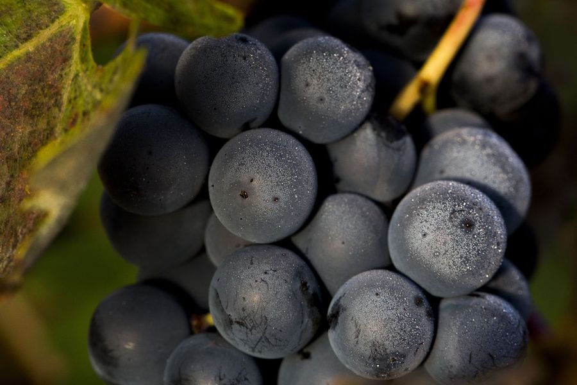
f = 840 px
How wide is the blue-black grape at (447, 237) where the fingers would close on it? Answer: I'd put it at 14 millimeters.
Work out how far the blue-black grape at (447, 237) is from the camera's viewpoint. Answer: The depth is 104 millimeters.
